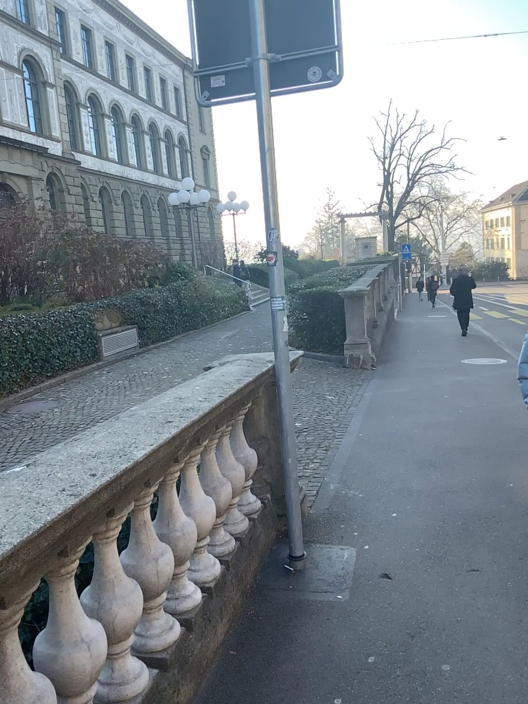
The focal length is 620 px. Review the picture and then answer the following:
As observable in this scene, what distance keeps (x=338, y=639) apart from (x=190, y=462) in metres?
1.00

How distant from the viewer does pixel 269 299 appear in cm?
304

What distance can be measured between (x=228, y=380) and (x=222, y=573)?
2.94 feet

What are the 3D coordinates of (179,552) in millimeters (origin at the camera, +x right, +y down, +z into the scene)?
(-334, 785, 2437)

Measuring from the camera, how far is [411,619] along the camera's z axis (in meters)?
2.79

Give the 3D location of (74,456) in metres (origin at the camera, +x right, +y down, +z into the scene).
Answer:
(-0.53, 0.29, 1.75)

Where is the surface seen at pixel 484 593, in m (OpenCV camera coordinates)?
(1.06, 1.16, 2.99)

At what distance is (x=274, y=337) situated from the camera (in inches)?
124

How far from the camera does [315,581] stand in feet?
10.3

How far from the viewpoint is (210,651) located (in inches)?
97.9

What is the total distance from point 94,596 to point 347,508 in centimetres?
252

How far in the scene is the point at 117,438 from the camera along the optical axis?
1905 mm

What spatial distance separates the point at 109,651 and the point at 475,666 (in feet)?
4.73

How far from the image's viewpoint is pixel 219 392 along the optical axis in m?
2.65

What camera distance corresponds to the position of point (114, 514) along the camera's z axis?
67.6 inches

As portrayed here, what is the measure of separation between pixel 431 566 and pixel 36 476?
2402 mm

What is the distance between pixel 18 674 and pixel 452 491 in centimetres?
349

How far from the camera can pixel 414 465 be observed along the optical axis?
497cm
